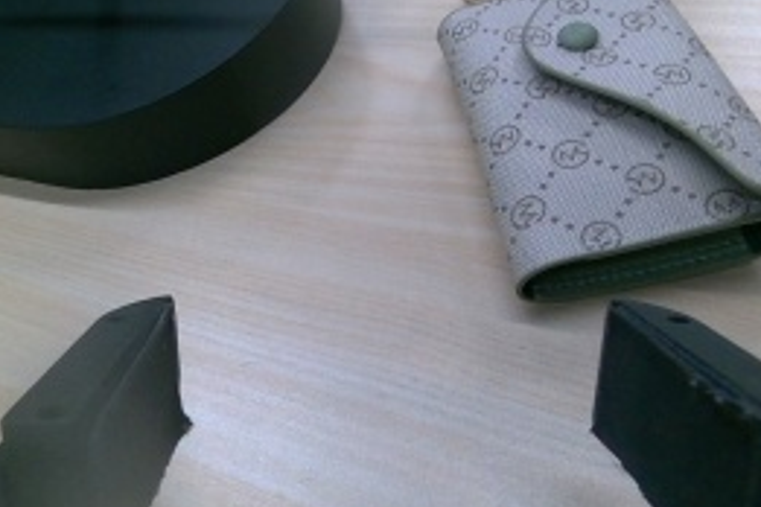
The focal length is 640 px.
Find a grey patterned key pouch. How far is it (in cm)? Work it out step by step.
Position in the image: (648, 187)
Endpoints: (491, 183), (727, 82)
Size in pixels = sqrt((727 - 491)^2 + (183 - 82)^2) = 257 px
Actual size: about 5.9 cm
Distance from the camera = focal length * actual size / size in pixels = 640 * 5.9 / 257 = 14.7 cm
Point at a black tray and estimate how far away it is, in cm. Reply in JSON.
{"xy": [77, 68], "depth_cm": 26.5}
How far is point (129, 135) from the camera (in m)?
0.201
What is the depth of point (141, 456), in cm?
8.2
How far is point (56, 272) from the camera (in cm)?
20.4
